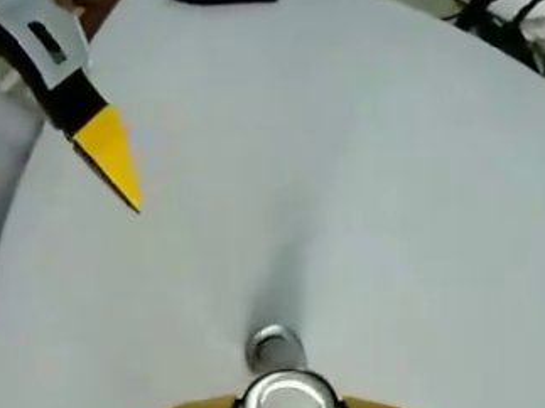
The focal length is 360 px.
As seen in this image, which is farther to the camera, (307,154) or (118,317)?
(307,154)

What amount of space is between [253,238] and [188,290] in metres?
0.056

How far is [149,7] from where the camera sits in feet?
0.975

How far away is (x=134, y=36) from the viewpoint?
283mm

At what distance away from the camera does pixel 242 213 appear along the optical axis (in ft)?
0.794

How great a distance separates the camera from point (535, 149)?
305 mm

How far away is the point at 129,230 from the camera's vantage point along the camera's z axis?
0.751 ft

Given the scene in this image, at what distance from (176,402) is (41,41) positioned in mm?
215

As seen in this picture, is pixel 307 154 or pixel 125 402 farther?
pixel 307 154

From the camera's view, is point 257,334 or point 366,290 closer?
point 257,334

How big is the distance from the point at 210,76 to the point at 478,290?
0.275 m

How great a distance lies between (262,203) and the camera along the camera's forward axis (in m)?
0.246

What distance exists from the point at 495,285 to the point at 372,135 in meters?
0.161

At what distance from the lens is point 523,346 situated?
23.6 centimetres

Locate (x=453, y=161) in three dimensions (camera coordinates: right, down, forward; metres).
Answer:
(0.154, -0.040, 0.280)

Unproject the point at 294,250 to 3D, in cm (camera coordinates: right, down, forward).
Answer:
(1.5, 3.1, 23.8)

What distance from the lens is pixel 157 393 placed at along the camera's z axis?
0.197 metres

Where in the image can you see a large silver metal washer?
[285, 405]
